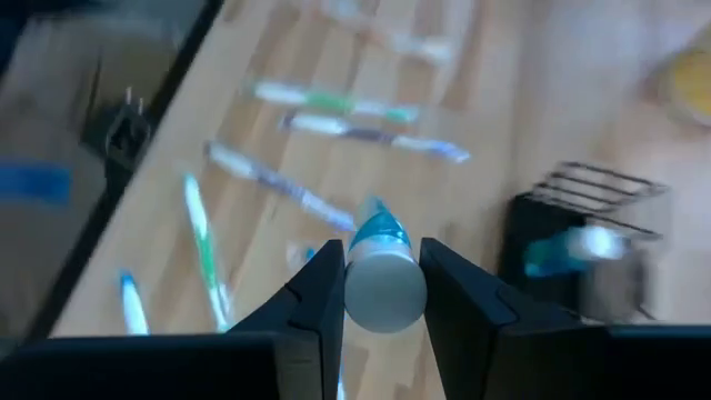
Range to the point at (43, 45) in m? -> Somewhere near 0.420 metres.
Distance of the point at (653, 237) relative to the point at (43, 45) in m? -> Around 0.701 metres, point to point.
distance camera the point at (177, 206)
Use m. -> Its depth is about 0.357 metres.
